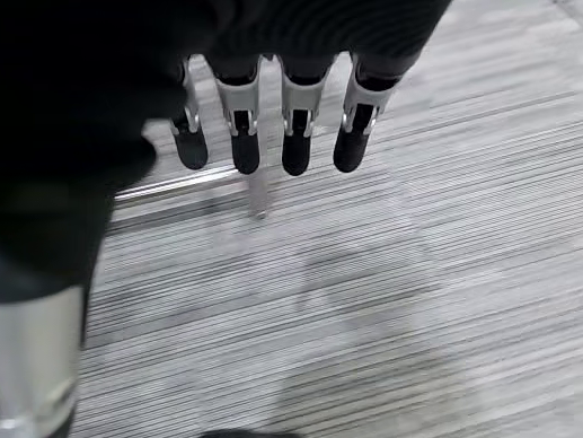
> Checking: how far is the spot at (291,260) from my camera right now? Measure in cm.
59.7 cm.
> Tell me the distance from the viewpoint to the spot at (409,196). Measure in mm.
648 mm.
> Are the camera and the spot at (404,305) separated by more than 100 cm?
No.
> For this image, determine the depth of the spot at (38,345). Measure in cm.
5.9 cm.
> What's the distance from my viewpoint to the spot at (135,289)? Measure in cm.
56.5 cm.
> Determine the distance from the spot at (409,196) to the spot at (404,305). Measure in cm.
19.3 cm.
